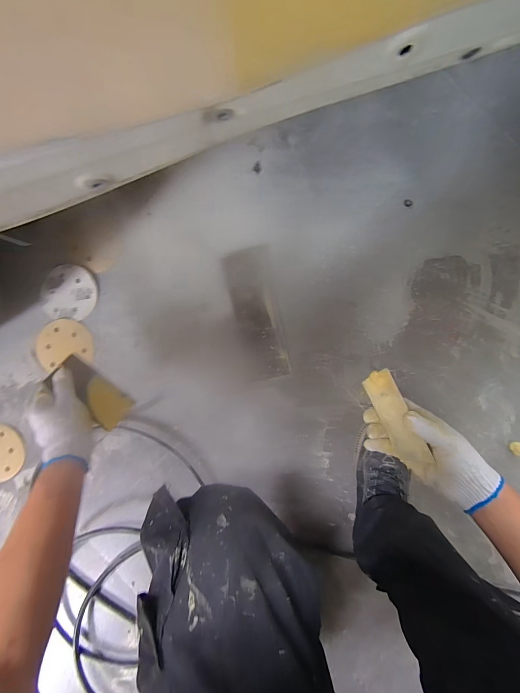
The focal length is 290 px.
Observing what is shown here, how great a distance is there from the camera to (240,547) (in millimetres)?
343

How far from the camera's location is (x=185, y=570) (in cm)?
33.6

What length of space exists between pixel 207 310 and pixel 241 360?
12.7 cm

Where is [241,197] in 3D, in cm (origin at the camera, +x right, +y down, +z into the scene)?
(-3.8, -30.6, 60.2)

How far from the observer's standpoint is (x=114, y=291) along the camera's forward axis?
0.62m

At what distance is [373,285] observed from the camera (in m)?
0.59

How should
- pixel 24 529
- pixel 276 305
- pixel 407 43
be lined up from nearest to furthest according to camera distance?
pixel 407 43
pixel 24 529
pixel 276 305

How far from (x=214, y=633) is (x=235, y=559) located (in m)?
0.07

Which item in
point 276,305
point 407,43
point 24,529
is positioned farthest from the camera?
point 276,305

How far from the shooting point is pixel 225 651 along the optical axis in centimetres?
30.3

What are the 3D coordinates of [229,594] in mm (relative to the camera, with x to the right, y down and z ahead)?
(-34, 273, 321)

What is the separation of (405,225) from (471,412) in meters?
0.40

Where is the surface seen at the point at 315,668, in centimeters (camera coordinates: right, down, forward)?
(6.6, 37.9, 34.5)

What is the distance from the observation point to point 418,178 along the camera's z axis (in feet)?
1.99

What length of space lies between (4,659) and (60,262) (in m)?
0.59

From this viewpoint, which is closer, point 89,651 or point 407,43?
point 407,43

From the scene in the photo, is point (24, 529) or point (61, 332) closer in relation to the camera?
point (24, 529)

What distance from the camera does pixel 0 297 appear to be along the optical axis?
51.2 cm

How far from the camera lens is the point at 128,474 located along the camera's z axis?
0.61m

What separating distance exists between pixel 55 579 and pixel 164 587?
133 millimetres

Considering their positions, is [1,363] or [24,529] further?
[1,363]

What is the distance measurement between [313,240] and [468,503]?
500 millimetres

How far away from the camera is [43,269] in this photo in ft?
1.92
